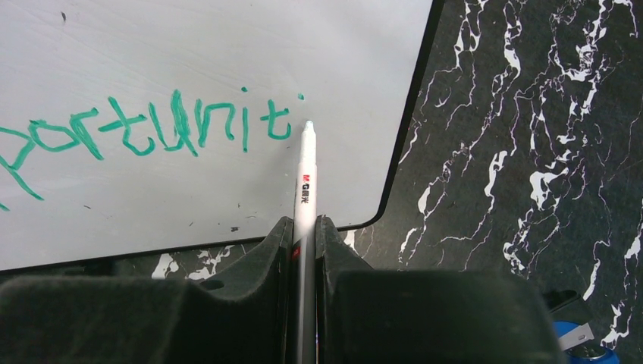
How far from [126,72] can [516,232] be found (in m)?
0.346

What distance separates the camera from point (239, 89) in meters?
0.163

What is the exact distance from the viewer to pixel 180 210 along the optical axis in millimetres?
220

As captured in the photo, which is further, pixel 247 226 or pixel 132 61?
pixel 247 226

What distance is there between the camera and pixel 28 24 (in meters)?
0.127

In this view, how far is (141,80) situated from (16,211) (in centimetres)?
12.4

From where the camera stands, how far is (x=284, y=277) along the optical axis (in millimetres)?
111

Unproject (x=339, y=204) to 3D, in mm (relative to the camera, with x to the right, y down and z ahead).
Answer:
(13, 14, 246)

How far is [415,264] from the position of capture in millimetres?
303

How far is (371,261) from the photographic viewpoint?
0.297m

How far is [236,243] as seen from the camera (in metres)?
0.262

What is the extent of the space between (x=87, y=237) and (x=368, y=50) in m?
0.218

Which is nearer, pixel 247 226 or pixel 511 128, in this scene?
pixel 247 226

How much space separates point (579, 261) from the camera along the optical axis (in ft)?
1.086

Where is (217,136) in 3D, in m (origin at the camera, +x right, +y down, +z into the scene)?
(-0.058, -0.027, 0.181)

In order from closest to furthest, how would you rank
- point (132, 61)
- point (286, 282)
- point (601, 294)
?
point (286, 282) < point (132, 61) < point (601, 294)

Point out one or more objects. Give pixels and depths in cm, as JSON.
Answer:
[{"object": "white marker", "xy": [304, 178], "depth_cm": 14.9}]

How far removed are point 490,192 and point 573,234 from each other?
0.102m
